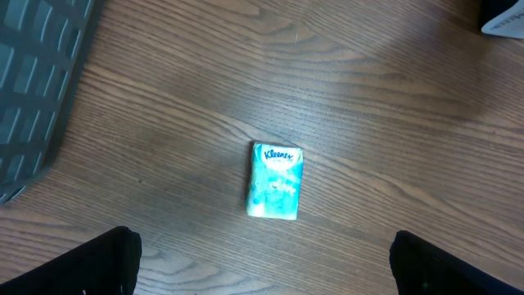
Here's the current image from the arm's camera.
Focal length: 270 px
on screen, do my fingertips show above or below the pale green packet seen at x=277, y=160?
below
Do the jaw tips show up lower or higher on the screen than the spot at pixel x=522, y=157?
lower
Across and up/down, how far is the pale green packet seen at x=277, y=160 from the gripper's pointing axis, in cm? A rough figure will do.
1 cm right, then 6 cm down
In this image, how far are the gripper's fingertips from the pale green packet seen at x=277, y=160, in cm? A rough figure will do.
approx 17 cm
